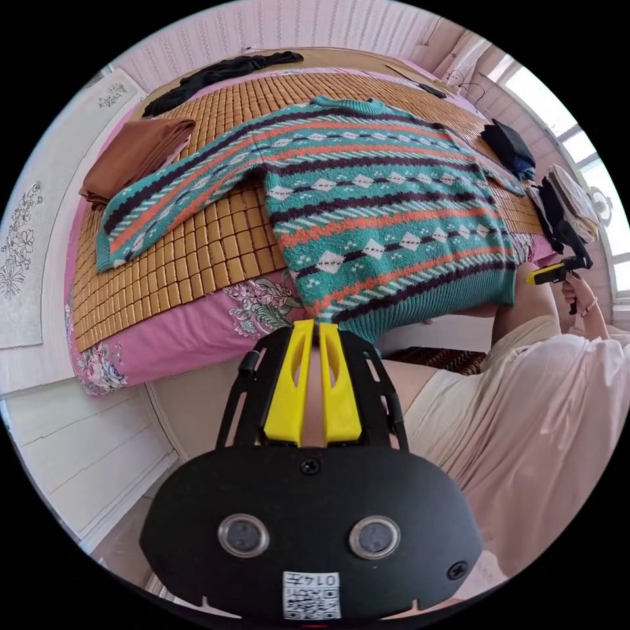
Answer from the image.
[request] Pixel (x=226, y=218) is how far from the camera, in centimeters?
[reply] 26.2
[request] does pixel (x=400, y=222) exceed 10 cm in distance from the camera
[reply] Yes.
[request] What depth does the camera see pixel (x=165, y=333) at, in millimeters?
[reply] 259
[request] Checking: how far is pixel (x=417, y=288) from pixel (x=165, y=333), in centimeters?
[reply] 44.5
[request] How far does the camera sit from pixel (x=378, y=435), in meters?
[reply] 0.059
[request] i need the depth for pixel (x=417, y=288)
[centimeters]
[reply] 28.3
